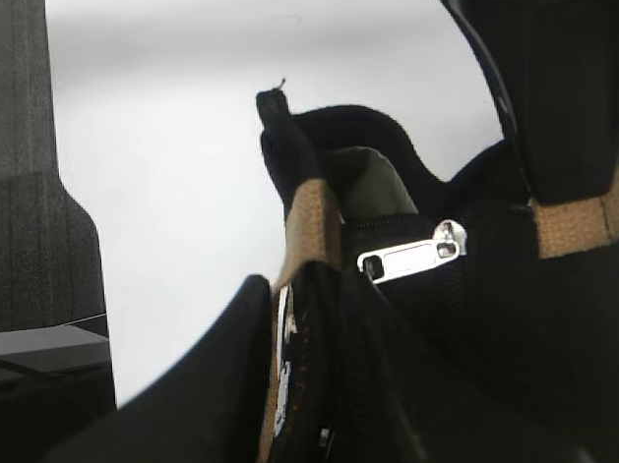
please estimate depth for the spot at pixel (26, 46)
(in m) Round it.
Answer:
It's about 1.51 meters away.
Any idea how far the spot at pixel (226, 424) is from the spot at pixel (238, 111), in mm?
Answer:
Looks like 345 millimeters.
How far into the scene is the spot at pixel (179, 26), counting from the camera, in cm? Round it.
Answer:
It's 41 centimeters away.
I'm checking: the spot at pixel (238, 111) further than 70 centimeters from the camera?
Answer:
Nope.
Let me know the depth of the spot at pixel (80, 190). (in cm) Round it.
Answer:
It's 37 centimeters away.
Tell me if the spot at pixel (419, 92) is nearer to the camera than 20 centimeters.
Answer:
Nope.
